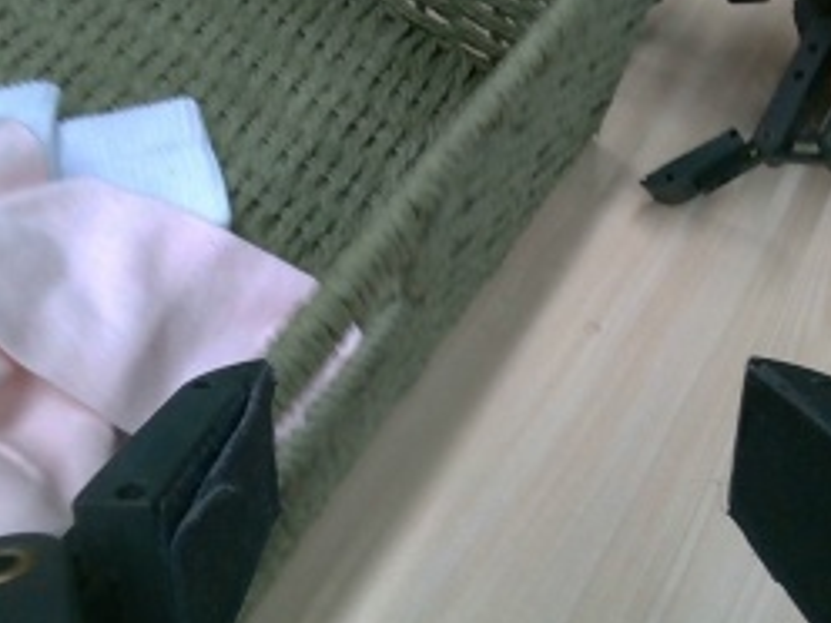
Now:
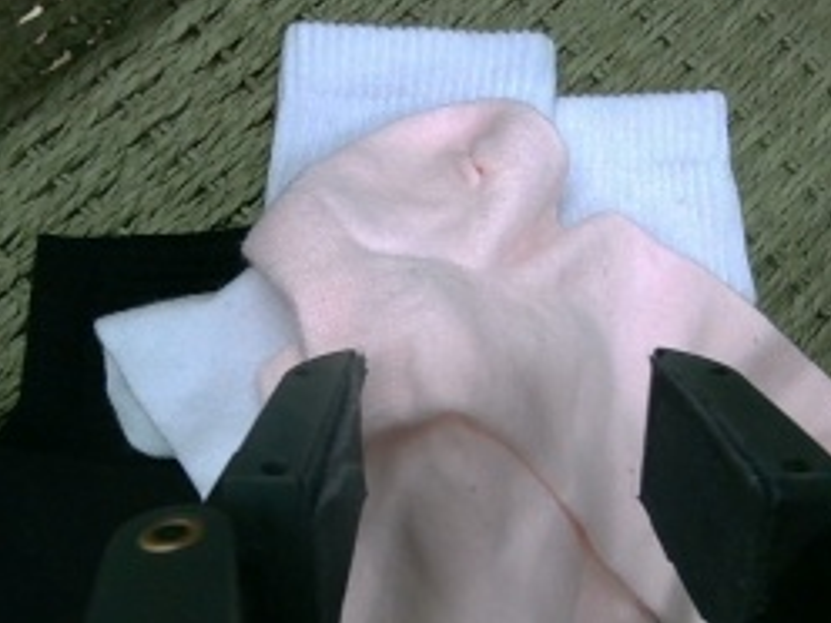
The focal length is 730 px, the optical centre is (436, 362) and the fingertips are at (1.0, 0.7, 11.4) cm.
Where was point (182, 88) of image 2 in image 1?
out of view
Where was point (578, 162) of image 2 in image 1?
[84, 160]
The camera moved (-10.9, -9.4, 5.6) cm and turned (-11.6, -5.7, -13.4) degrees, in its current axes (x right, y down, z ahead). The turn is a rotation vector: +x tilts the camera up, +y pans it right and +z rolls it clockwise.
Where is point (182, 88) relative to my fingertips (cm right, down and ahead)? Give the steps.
In image 1: out of view, so can't triangulate
Depth by eye ~ 18.9 cm
Right of the camera = (x - centre x) * depth / focal length = (182 - 436) * 18.9 / 730 = -6.6 cm
Down from the camera = (y - centre y) * depth / focal length = (88 - 362) * 18.9 / 730 = -7.1 cm
Offset = (right, down, depth) - fingertips = (-6.6, -7.1, 18.9) - (1.0, 0.7, 11.4) = (-7.6, -7.8, 7.5) cm
Between the fingers? no
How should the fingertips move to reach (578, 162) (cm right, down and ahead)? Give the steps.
In image 1: (84, 160)
Lens distortion: small
With the camera's turn undone = (84, 160) rotated by (11.6, 5.7, 13.4) degrees = (218, -72)
Parallax in x = 218 - 578 = -360 px
Pixels from centre = 218 - 436 = -218 px
Depth = (focal length * move right - pixels from centre * move ahead) / parallax = (730 * (-10.9) - (-218) * 5.6) / (-360) = (-7957 - (-1220.8)) / (-360) = -6736.2 / (-360) = 18.7 cm
Right of the camera = (x - centre x) * depth / focal length = (578 - 436) * 18.7 / 730 = 3.6 cm
Down from the camera = (y - centre y) * depth / focal length = (162 - 362) * 18.7 / 730 = -5.1 cm
Offset = (right, down, depth) - fingertips = (3.6, -5.1, 18.7) - (1.0, 0.7, 11.4) = (2.6, -5.8, 7.3) cm
Between the fingers? no
